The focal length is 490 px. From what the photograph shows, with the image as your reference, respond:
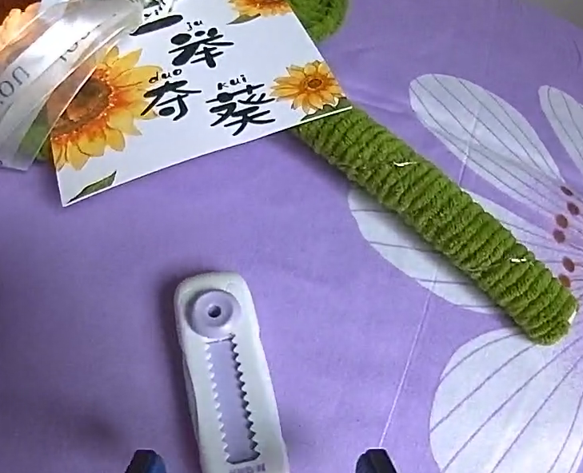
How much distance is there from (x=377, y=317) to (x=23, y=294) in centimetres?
12.9

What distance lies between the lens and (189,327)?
14.3cm

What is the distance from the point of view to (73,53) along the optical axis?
0.16 metres

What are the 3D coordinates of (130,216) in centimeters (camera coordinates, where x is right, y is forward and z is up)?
(-6.1, 18.3, 0.9)

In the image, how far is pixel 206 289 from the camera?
0.15 m

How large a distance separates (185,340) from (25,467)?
0.227ft

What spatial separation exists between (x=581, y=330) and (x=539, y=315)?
3.5 cm

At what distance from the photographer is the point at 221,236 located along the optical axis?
0.18m

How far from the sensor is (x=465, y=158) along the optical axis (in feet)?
0.68

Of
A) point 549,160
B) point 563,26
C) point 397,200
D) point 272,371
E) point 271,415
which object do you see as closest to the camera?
point 271,415

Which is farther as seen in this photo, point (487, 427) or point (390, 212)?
point (390, 212)

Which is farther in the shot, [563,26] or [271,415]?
[563,26]

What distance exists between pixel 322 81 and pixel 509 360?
12.3 centimetres

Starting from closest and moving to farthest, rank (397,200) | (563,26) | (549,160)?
1. (397,200)
2. (549,160)
3. (563,26)

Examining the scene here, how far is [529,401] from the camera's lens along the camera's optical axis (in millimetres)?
152

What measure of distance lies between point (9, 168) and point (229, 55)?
108 mm

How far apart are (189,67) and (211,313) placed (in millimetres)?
102

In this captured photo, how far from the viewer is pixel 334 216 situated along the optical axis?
18.7 centimetres

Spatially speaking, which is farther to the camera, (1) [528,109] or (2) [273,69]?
(1) [528,109]

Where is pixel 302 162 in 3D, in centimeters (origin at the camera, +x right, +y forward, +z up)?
(0.5, 20.0, 3.0)

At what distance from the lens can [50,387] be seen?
0.14 meters

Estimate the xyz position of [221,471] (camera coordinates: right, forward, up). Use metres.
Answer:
(-0.019, 0.122, -0.063)

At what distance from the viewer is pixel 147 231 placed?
179 mm
